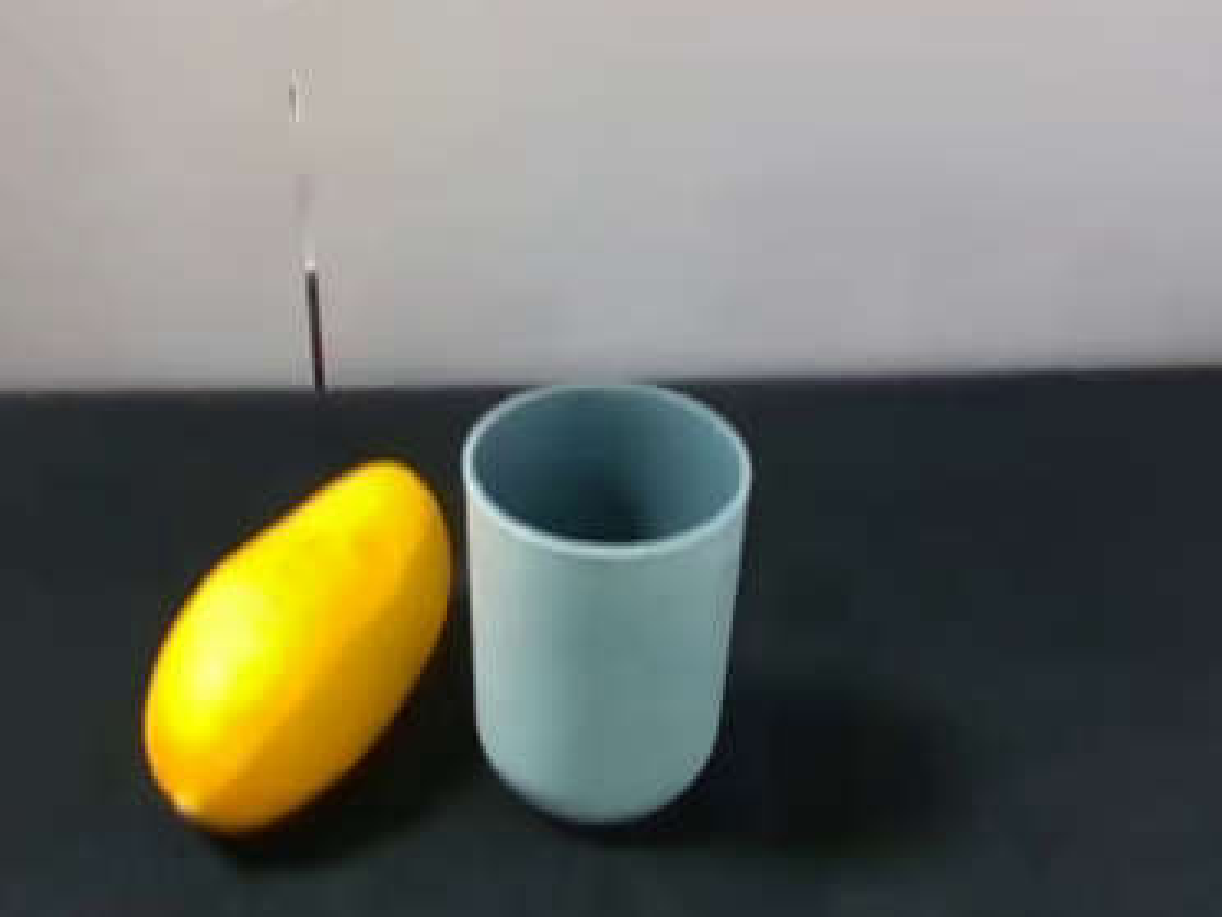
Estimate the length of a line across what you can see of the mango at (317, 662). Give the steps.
True size ≈ 6.2 cm
Endpoints: (218, 563), (383, 728)
Size in the image = sqrt((383 - 218)^2 + (728 - 563)^2) = 233 px
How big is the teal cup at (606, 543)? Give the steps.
True size ≈ 11.6 cm
Endpoints: (606, 386), (606, 823)
Size in the image = 823 - 386 = 437 px
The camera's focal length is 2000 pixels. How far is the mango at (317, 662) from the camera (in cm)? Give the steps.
Depth = focal length * true size / size in the image = 2000 * 6.2 / 233 = 53.2 cm
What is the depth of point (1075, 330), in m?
0.717
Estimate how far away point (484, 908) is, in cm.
52.2
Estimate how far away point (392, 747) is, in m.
0.563
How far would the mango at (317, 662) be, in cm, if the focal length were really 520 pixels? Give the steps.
Depth = focal length * true size / size in the image = 520 * 6.2 / 233 = 13.8 cm
